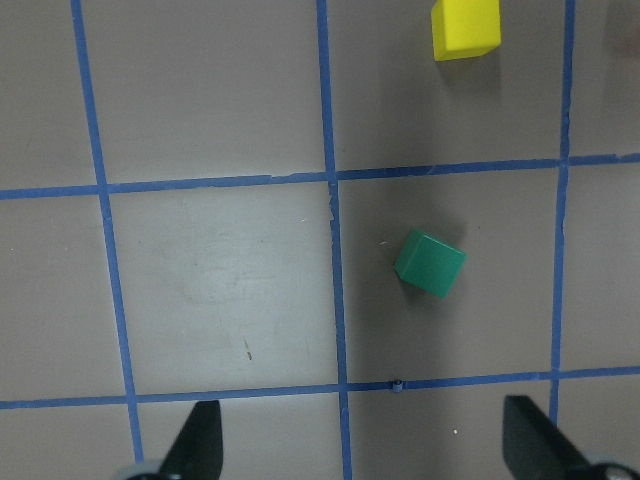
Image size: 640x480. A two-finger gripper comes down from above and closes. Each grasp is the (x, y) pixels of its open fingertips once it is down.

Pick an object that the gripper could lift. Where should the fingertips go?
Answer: [[394, 279], [460, 242]]

